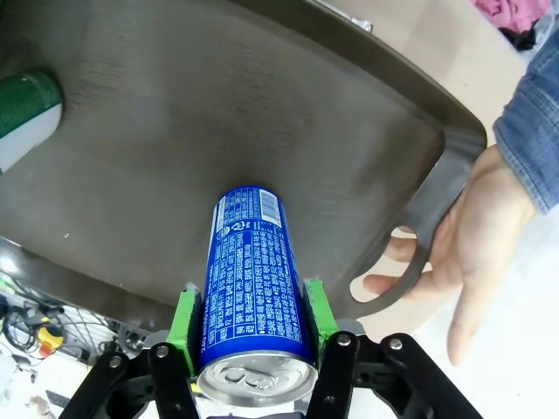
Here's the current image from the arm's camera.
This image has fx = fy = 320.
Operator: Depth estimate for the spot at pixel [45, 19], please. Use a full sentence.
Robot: The photo places the spot at pixel [45, 19] at a depth of 133 millimeters.
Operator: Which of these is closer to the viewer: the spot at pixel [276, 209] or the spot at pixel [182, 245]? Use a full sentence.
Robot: Of the spot at pixel [276, 209] and the spot at pixel [182, 245], the shallower in depth is the spot at pixel [276, 209].
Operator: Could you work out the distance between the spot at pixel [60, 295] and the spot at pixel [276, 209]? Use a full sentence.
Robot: The segment joining the spot at pixel [60, 295] and the spot at pixel [276, 209] has a length of 209 millimeters.
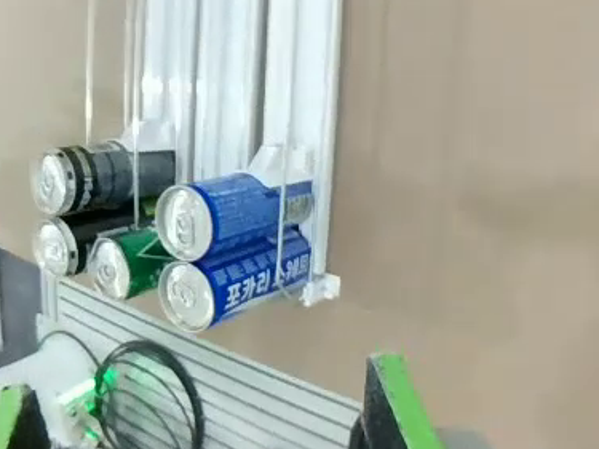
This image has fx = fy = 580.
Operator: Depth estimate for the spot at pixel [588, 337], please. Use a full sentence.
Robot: The photo places the spot at pixel [588, 337] at a depth of 386 millimeters.
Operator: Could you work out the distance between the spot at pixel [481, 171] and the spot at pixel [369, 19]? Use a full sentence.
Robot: The segment joining the spot at pixel [481, 171] and the spot at pixel [369, 19] has a length of 145 millimeters.
